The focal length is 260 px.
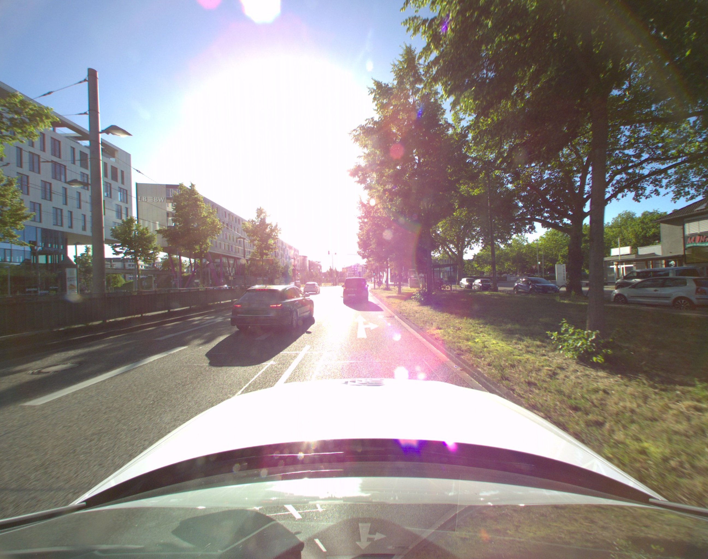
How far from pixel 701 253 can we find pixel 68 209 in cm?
7464

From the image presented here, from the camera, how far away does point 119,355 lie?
587cm

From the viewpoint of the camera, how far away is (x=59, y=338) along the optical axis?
696cm

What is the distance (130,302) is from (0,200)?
12706mm

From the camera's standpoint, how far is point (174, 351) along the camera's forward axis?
6.15 meters

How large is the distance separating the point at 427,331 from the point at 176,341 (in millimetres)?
7031

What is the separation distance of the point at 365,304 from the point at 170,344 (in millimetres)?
12395

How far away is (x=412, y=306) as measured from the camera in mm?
13973

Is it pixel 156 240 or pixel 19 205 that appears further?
pixel 156 240

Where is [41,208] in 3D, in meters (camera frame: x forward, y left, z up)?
(38.08, 45.58, 9.89)

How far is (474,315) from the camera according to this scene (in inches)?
366

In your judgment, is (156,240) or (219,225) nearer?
(219,225)

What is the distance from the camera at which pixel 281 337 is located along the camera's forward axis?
766cm

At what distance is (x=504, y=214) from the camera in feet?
70.5

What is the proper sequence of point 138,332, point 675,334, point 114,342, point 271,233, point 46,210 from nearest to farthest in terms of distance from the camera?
point 675,334 → point 114,342 → point 138,332 → point 271,233 → point 46,210

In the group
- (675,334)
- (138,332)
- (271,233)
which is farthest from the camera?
(271,233)

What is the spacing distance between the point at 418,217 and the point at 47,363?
13609 mm

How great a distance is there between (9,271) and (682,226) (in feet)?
249

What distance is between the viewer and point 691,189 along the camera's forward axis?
17207 millimetres

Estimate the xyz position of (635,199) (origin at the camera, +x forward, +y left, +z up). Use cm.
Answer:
(1781, -1860, 522)

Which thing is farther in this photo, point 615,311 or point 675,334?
point 615,311

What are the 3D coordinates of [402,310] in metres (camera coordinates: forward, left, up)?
(12.43, -2.05, -1.52)

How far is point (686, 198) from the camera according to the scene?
1718 centimetres
